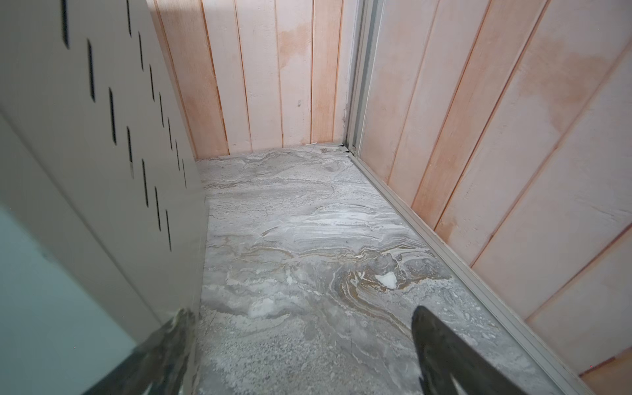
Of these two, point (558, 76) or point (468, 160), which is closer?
point (558, 76)

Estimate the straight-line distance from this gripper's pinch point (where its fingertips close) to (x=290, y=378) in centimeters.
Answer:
10.9

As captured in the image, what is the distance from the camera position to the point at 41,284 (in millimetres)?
74

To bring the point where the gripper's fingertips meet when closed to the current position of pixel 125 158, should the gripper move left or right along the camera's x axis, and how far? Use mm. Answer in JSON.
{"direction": "left", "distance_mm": 95}

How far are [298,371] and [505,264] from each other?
262mm

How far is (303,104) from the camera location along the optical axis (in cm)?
47.6

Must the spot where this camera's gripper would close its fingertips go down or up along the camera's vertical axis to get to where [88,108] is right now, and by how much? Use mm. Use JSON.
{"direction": "up", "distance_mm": 86}

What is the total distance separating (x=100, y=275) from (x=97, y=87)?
83 mm

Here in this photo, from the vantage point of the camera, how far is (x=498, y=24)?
0.760ft

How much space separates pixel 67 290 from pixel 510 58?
37.2 cm

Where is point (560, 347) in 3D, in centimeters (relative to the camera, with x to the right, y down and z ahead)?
(26.0, 14.3, 22.1)

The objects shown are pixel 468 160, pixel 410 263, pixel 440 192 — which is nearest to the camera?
pixel 410 263

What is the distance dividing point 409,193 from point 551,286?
0.205m

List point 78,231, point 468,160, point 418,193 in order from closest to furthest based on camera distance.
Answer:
1. point 78,231
2. point 468,160
3. point 418,193

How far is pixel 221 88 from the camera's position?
0.420 meters

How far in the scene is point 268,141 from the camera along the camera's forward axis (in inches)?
19.58

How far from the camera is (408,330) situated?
19.4 centimetres

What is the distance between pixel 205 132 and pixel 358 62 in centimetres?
33.6

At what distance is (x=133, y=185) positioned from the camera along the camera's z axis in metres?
0.125

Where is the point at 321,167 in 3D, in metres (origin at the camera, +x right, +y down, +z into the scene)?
(0.040, -0.047, 0.412)

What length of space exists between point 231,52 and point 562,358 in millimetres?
563

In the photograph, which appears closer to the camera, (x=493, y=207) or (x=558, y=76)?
(x=558, y=76)

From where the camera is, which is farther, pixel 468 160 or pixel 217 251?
pixel 468 160

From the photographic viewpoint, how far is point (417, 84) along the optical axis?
1.131 ft

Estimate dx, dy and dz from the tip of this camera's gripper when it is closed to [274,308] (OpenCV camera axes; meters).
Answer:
(-0.023, 0.051, 0.114)

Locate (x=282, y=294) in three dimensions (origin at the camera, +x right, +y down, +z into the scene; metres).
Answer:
(-0.018, 0.094, 0.219)

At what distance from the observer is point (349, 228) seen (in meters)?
0.288
